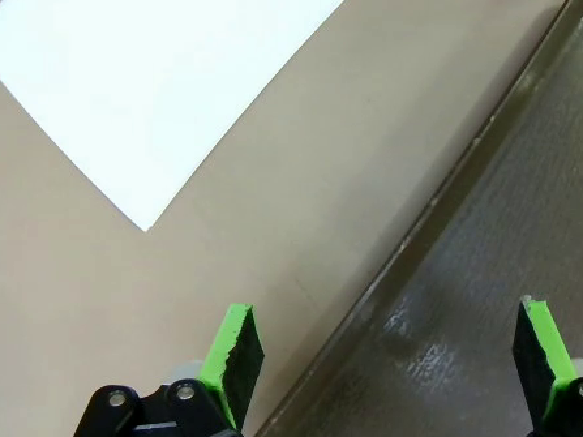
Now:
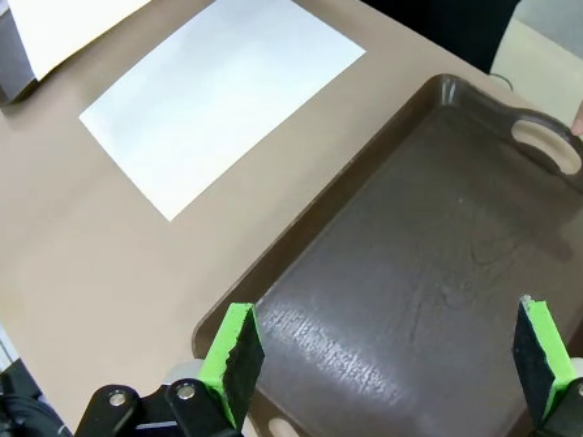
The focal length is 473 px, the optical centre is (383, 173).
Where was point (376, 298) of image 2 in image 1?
hidden
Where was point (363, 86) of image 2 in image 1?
out of view
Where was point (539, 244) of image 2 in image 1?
out of view
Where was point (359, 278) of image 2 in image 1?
[504, 317]
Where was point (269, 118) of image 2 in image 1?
[314, 19]
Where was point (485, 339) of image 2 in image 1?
out of view
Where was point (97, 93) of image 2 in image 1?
out of view
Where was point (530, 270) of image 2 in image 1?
out of view
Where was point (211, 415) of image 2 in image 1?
on the gripper
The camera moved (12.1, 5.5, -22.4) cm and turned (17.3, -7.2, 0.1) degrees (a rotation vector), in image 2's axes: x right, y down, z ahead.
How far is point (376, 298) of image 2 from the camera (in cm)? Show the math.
In image 1: hidden, so can't triangulate
Depth by eye ≈ 42.6 cm
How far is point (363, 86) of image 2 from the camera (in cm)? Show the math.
In image 1: out of view, so can't triangulate
Depth by eye ≈ 53.9 cm
